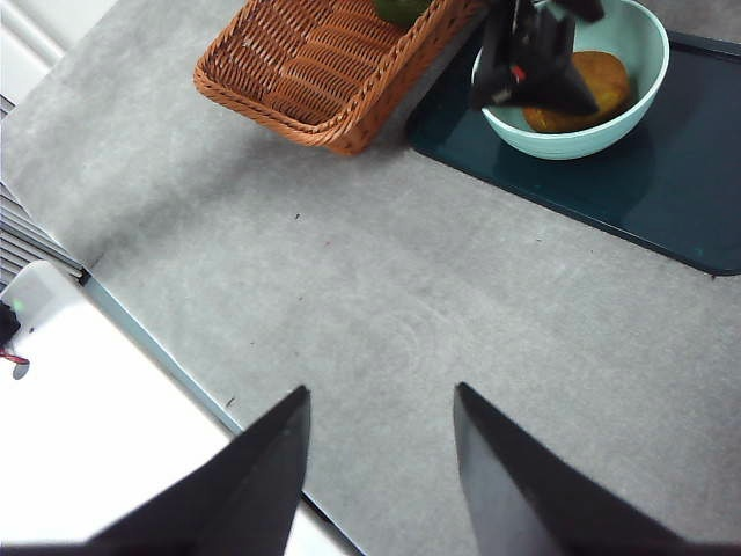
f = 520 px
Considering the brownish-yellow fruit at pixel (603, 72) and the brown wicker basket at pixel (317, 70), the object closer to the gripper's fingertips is the brownish-yellow fruit.
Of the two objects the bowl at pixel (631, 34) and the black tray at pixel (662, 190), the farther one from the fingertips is the bowl.
